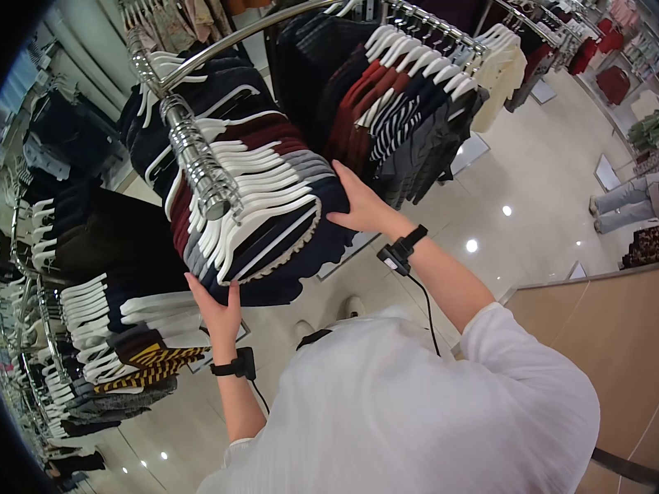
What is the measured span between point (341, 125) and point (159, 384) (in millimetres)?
1261

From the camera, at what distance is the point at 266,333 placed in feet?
5.039

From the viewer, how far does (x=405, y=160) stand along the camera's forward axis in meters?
0.543

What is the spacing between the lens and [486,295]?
34.8 cm

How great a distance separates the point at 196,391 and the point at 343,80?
194.4 centimetres

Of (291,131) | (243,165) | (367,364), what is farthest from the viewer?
(291,131)

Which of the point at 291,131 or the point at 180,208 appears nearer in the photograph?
the point at 180,208

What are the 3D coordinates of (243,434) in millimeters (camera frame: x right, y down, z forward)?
(-170, 342, 352)

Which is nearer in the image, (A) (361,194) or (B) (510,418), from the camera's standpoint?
(B) (510,418)

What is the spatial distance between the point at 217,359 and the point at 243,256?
20.7 centimetres

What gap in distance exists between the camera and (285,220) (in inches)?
17.98

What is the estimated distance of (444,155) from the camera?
720 millimetres

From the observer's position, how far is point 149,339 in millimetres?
521

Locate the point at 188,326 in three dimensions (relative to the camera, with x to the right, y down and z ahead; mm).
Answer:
(-426, 234, 649)

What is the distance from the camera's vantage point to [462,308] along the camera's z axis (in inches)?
13.99

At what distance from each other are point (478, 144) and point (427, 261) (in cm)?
179.1

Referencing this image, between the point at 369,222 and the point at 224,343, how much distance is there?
0.354m

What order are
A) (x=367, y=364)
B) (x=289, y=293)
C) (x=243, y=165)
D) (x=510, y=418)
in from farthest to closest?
(x=289, y=293) → (x=243, y=165) → (x=367, y=364) → (x=510, y=418)

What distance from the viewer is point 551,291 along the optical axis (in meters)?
0.850

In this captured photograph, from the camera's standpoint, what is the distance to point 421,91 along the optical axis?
470mm

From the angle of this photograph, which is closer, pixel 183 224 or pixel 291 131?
pixel 183 224

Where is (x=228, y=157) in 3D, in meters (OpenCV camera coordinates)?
(-0.189, -0.163, 0.422)

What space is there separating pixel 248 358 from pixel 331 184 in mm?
396
